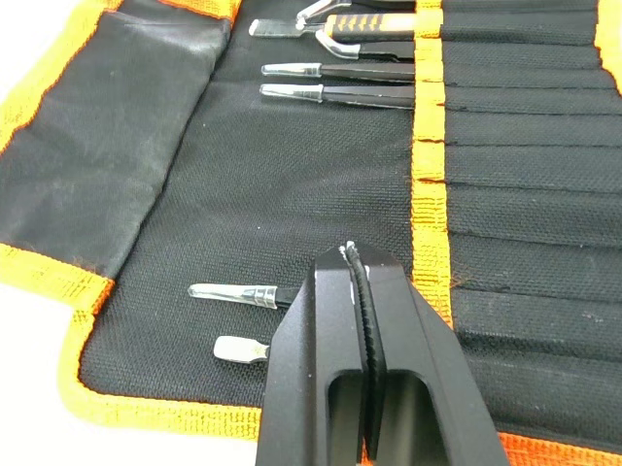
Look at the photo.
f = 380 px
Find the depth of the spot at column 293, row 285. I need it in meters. 0.105 meters
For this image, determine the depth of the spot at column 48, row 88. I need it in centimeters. 14.8 centimeters
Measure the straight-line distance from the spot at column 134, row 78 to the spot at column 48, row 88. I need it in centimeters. 3.4 centimeters
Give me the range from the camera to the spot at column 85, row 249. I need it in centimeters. 11.5 centimeters
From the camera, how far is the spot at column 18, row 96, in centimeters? 14.4 centimeters
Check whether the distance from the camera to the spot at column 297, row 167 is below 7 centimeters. No
